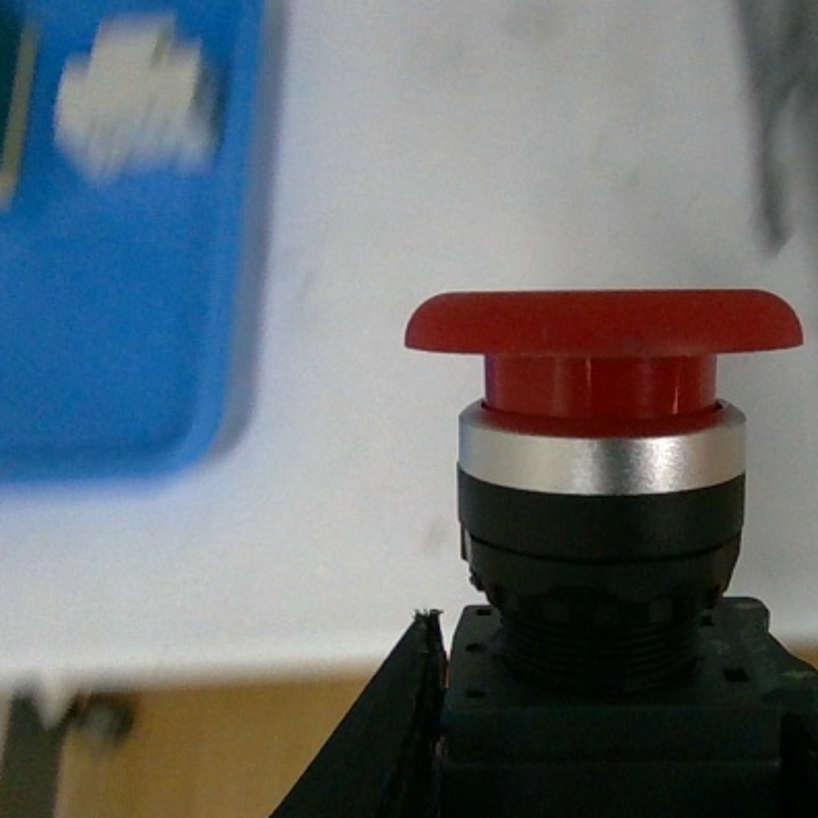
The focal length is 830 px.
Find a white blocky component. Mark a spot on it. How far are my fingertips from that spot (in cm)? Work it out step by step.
Where the fingertips would meet: pixel (577, 621), depth ≈ 10.2 cm
White blocky component: pixel (137, 104), depth ≈ 44.6 cm
Ahead = object depth - fingertip depth = 44.6 - 10.2 = 34.4 cm
Right of the fingertips ≈ -20.9 cm
Down from the fingertips ≈ -20.9 cm
Distance = sqrt(ahead^2 + right^2 + down^2) = sqrt(34.4^2 + (-20.9)^2 + (-20.9)^2) = 45.4 cm
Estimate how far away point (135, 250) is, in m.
0.459
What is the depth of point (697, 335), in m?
0.072
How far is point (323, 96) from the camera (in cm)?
49.1
